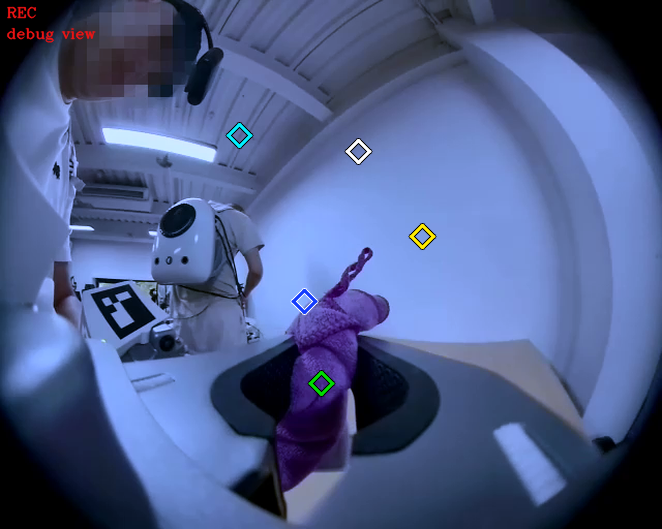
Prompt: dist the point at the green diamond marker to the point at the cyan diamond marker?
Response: 2.35 m

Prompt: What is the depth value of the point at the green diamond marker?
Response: 0.07 m

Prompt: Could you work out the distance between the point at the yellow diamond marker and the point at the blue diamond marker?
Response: 1.10 m

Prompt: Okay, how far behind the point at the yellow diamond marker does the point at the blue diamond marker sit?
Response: 0.65 m

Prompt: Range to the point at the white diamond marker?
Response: 1.06 m

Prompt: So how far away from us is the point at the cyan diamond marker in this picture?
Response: 1.43 m

